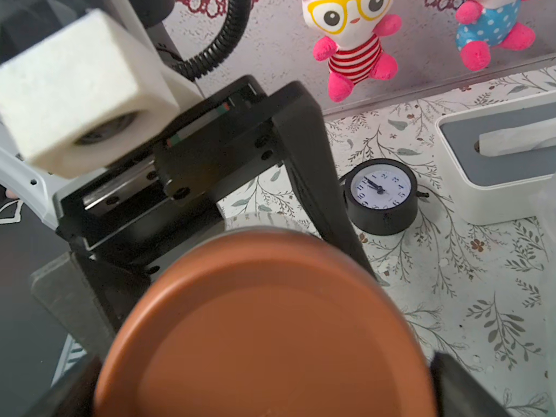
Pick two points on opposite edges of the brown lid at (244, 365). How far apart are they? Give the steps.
Actual size ≈ 6.7 cm
Edge pixels: (104, 365), (425, 365)
Size in pixels = 425 - 104 = 321 px
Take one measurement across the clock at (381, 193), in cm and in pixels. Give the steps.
Actual size ≈ 9.3 cm
Edge pixels: (375, 158), (388, 234)
Size in pixels = √((388 - 375)² + (234 - 158)²) = 77 px
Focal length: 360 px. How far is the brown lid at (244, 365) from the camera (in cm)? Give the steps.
Depth = focal length · actual size / size in pixels = 360 · 6.7 / 321 = 7.5 cm
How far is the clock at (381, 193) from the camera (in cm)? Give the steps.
Depth = focal length · actual size / size in pixels = 360 · 9.3 / 77 = 43.5 cm
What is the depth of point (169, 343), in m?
0.076
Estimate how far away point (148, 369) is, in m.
0.076
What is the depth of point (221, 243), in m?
0.080
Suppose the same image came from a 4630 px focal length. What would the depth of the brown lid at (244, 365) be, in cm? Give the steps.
Depth = focal length · actual size / size in pixels = 4630 · 6.7 / 321 = 96.6 cm
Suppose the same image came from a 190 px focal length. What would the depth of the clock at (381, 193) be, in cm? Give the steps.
Depth = focal length · actual size / size in pixels = 190 · 9.3 / 77 = 22.9 cm
